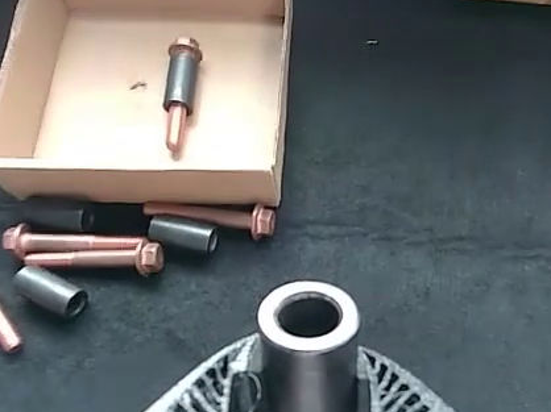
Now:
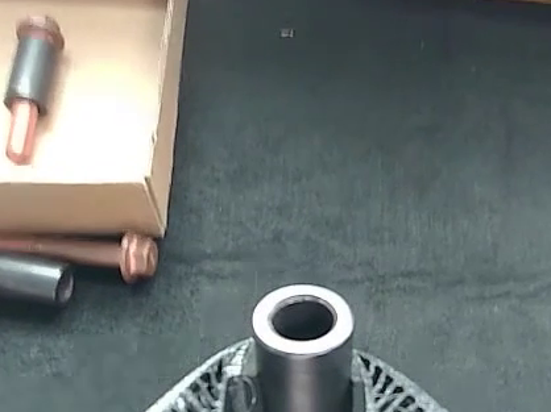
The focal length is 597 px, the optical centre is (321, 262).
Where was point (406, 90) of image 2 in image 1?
[467, 89]
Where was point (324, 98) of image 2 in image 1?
[400, 97]
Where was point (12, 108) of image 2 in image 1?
[169, 111]
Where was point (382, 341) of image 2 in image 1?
[439, 288]
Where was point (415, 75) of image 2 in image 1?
[475, 77]
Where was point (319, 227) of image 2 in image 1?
[393, 201]
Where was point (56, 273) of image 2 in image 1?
[207, 233]
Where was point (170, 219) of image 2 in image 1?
[283, 193]
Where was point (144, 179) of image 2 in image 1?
[270, 168]
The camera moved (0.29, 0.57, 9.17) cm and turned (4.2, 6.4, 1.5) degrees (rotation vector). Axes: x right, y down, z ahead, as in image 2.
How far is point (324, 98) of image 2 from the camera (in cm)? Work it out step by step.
In image 1: (400, 97)
Lens distortion: small
Without the rotation = (400, 97) rotated by (-4.2, -6.4, -1.5) degrees = (328, 143)
Parallax in y = 143 − 98 = 45 px
Pixels from centre = 143 − 262 = -119 px
Depth = (focal length × move down − pixels from centre × move ahead) / parallax = (597 × 0.57 − (-119) × 9.17) / 45 = (340.29 − (-1091.23)) / 45 = 1431.52 / 45 = 31.8 cm
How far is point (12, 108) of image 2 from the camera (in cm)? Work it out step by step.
In image 1: (169, 111)
Lens distortion: small
Without the rotation = (169, 111) rotated by (-4.2, -6.4, -1.5) degrees = (95, 157)
Parallax in x = 95 − 12 = 83 px
Pixels from centre = 95 − 321 = -226 px
Depth = (focal length × move right − pixels from centre × move ahead) / parallax = (597 × 0.29 − (-226) × 9.17) / 83 = (173.13 − (-2072.42)) / 83 = 2245.55 / 83 = 27.1 cm
